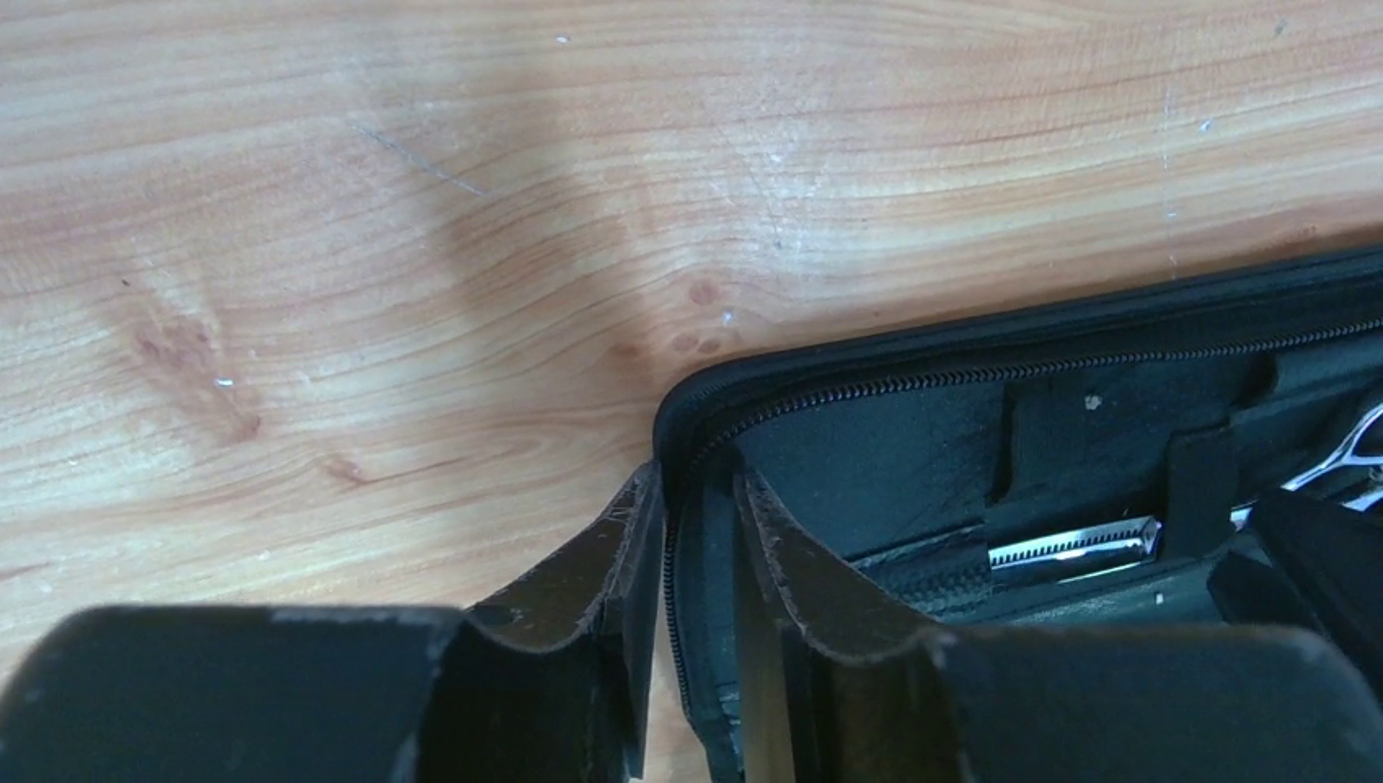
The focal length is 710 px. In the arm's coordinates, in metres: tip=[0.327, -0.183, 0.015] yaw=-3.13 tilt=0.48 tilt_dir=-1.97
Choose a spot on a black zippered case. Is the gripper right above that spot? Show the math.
Black zippered case: pixel (995, 431)
Spot straight below the gripper: (697, 480)
Offset right in the picture ≈ 0.069 m
Offset up in the picture ≈ 0.005 m
Picture right, in the arm's axes = (cos(yaw), sin(yaw)) = (cos(-3.13), sin(-3.13)) = (-1.000, -0.012)
Picture up, in the arm's axes = (-sin(yaw), cos(yaw)) = (0.012, -1.000)
Move = offset right * picture right + offset up * picture up = 0.069 * (-1.000, -0.012) + 0.005 * (0.012, -1.000) = (-0.069, -0.006) m
Goal = tip + move = (0.327, -0.183) + (-0.069, -0.006) = (0.258, -0.189) m
Distance to move = sqrt((-0.069)^2 + (-0.006)^2) = 0.069 m
Lined up (within 0.02 m)? 0.069 >= 0.02, so no
